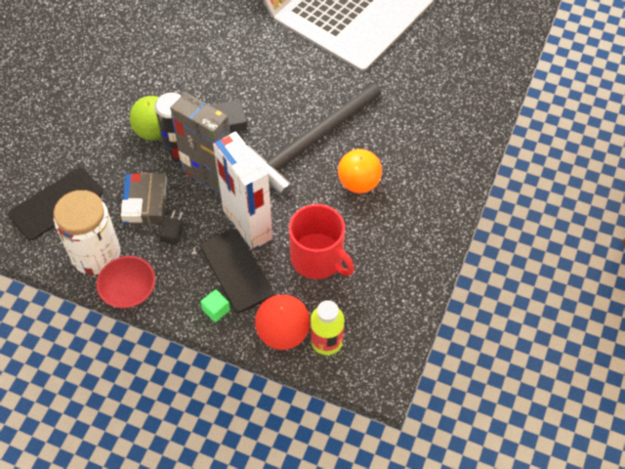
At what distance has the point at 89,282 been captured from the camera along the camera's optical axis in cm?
148.2

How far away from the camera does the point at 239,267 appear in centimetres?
148.8

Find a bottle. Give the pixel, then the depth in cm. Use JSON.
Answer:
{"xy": [326, 328], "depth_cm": 134.8}

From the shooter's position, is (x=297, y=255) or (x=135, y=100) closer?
(x=297, y=255)

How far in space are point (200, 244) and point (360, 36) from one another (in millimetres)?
538

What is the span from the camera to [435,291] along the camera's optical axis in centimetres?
147.4

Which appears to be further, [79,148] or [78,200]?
[79,148]

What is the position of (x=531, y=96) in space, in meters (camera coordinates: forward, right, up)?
(2.609, 0.627, 0.396)

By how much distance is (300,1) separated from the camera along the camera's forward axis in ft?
5.889

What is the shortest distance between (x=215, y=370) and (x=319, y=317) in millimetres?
890

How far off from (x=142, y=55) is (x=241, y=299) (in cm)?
56.7

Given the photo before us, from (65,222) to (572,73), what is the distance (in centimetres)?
176.0

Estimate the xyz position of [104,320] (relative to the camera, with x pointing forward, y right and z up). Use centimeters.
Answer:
(223.8, -51.0, -21.2)

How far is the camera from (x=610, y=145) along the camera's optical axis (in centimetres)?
251.9

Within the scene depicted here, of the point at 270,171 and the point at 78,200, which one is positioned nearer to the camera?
the point at 78,200

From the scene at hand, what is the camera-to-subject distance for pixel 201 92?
169.0cm

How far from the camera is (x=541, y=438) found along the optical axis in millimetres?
2085

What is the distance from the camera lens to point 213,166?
150.8 cm

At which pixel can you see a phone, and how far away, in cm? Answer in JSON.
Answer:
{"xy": [43, 202], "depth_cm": 155.3}
